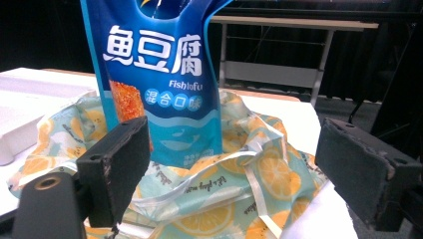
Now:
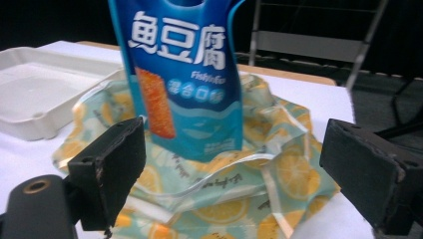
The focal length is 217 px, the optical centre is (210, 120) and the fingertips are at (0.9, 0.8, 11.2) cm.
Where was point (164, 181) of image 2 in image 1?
[144, 191]
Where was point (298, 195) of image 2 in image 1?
[282, 195]
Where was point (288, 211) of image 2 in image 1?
[275, 212]
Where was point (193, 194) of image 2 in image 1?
[177, 198]
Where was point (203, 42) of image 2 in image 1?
[180, 52]
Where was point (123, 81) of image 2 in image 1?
[95, 97]
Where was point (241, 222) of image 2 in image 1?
[228, 231]
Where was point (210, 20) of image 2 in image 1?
[185, 31]
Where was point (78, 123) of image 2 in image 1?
[43, 140]
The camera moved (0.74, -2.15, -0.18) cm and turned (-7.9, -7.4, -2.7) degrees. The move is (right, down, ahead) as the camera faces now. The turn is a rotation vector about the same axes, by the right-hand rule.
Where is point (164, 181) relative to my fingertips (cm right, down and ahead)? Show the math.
Match in image 1: (144, 191)
Lens distortion: small
With the camera's turn undone = (144, 191) rotated by (7.9, 7.4, 2.7) degrees = (173, 155)
Disparity in y = 155 - 181 = -26 px
Pixels from centre = 155 - 120 = 35 px
Depth = (focal length * move down - pixels from centre * move ahead) / disparity = (217 * (-2.15) - 35 * (-0.18)) / (-26) = (-466.55 - (-6.3)) / (-26) = -460.25 / (-26) = 17.7 cm
Right of the camera = (x - centre x) * depth / focal length = (164 - 210) * 17.7 / 217 = -3.8 cm
Down from the camera = (y - centre y) * depth / focal length = (181 - 120) * 17.7 / 217 = 5.0 cm
From the fingertips = (right, down, depth) - fingertips = (-3.8, 5.0, 17.7) - (0.9, 0.8, 11.2) = (-4.7, 4.2, 6.5) cm
Between the fingers? no
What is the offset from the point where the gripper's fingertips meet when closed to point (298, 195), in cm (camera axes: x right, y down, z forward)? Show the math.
Match in image 1: (282, 195)
Lens distortion: small
With the camera's turn undone = (282, 195) rotated by (7.9, 7.4, 2.7) degrees = (308, 170)
Disparity in y = 170 - 195 = -25 px
Pixels from centre = 170 - 120 = 50 px
Depth = (focal length * move down - pixels from centre * move ahead) / disparity = (217 * (-2.15) - 50 * (-0.18)) / (-25) = (-466.55 - (-9)) / (-25) = -457.55 / (-25) = 18.3 cm
Right of the camera = (x - centre x) * depth / focal length = (298 - 210) * 18.3 / 217 = 7.4 cm
Down from the camera = (y - centre y) * depth / focal length = (195 - 120) * 18.3 / 217 = 6.3 cm
From the fingertips = (right, down, depth) - fingertips = (7.4, 6.3, 18.3) - (0.9, 0.8, 11.2) = (6.5, 5.5, 7.1) cm
Between the fingers? no
